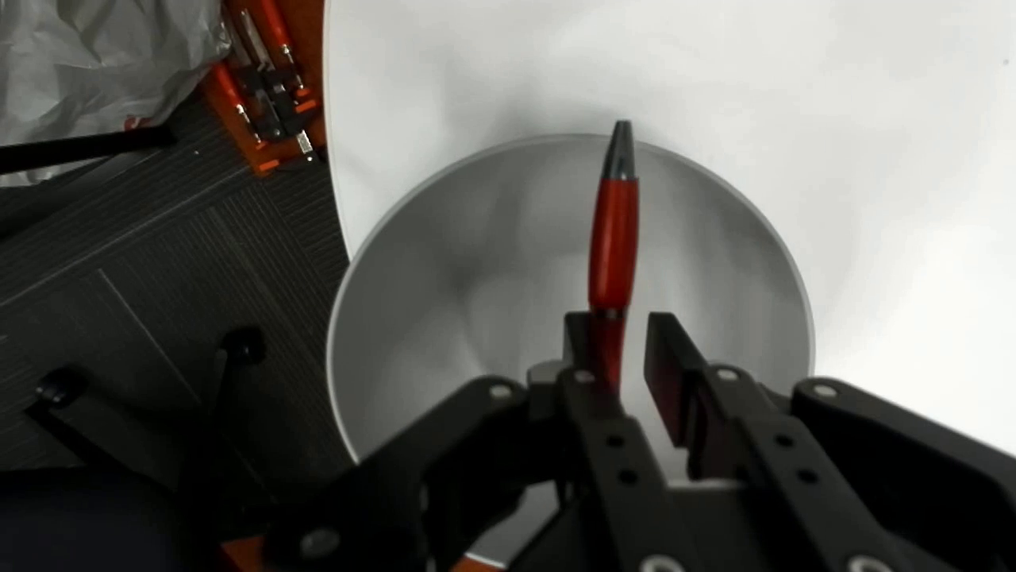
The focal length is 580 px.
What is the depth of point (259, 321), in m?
1.08
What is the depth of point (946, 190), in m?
0.25
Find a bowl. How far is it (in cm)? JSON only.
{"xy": [424, 307], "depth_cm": 24.2}
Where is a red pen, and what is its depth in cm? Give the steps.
Position in the image: (613, 238)
Edge pixels: (590, 254), (636, 258)
Size in the image = √((636 − 590)² + (258 − 254)²) = 46 px
Physical size ≈ 1.3 cm
Depth = focal length × physical size / size in the image = 580 × 1.3 / 46 = 16.4 cm
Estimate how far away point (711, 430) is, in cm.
11.7
